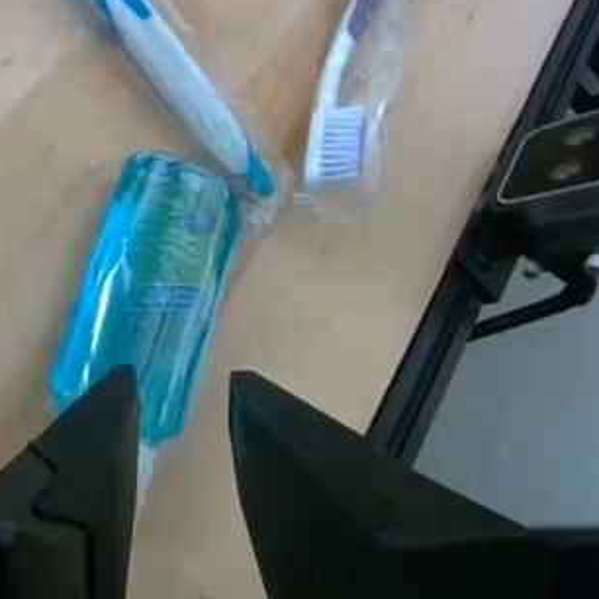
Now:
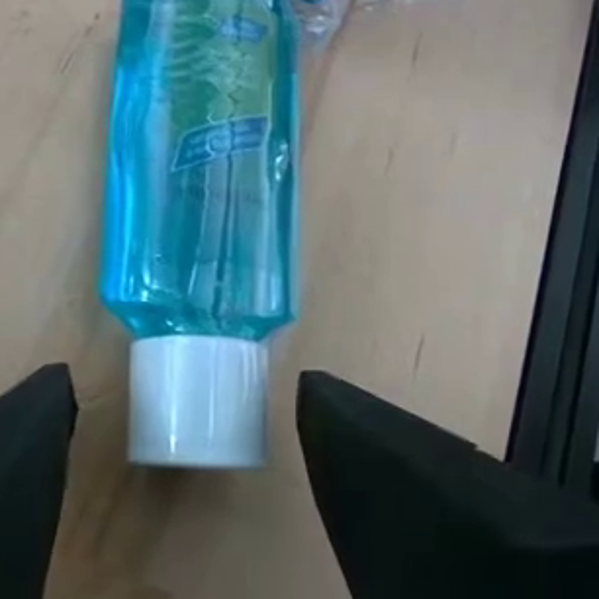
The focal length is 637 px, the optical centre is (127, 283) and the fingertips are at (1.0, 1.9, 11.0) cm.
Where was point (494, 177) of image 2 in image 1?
[352, 354]
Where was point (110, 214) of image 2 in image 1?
[72, 324]
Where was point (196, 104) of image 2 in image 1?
[154, 266]
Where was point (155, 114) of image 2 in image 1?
[125, 264]
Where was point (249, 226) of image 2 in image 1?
[166, 364]
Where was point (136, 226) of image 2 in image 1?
[90, 339]
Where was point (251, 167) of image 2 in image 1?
[179, 322]
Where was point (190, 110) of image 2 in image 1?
[149, 269]
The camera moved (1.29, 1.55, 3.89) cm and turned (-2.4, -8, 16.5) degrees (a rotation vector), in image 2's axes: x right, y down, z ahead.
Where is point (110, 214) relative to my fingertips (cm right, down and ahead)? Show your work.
Same point in image 1: (72, 324)
Lens distortion: small
Corrected for the turn = (72, 324) rotated by (2.4, 8, -16.5) degrees = (170, 299)
Disparity in y = 299 - 214 = 85 px
Pixels from centre = 299 - 283 = 16 px
Depth = (focal length × move down - pixels from centre × move ahead) / disparity = (637 × 1.55 - 16 × 3.89) / 85 = (987.35 - 62.24) / 85 = 925.11 / 85 = 10.9 cm
Right of the camera = (x - centre x) × depth / focal length = (110 - 127) × 10.9 / 637 = -0.3 cm
Down from the camera = (y - centre y) × depth / focal length = (214 - 283) × 10.9 / 637 = -1.2 cm
From the fingertips = (right, down, depth) - fingertips = (-0.3, -1.2, 10.9) - (1.0, 1.9, 11.0) = (-1.3, -3.1, -0.1) cm
Between the fingers? no
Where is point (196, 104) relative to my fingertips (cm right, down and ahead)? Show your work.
Same point in image 1: (154, 266)
Lens distortion: small
Corrected for the turn = (154, 266) rotated by (2.4, 8, -16.5) degrees = (233, 219)
Disparity in y = 219 - 104 = 115 px
Pixels from centre = 219 - 283 = -64 px
Depth = (focal length × move down - pixels from centre × move ahead) / disparity = (637 × 1.55 - (-64) × 3.89) / 115 = (987.35 - (-248.96)) / 115 = 1236.31 / 115 = 10.8 cm
Right of the camera = (x - centre x) × depth / focal length = (196 - 127) × 10.8 / 637 = 1.2 cm
Down from the camera = (y - centre y) × depth / focal length = (104 - 283) × 10.8 / 637 = -3.0 cm
From the fingertips = (right, down, depth) - fingertips = (1.2, -3.0, 10.8) - (1.0, 1.9, 11.0) = (0.2, -4.9, -0.2) cm
Between the fingers? no
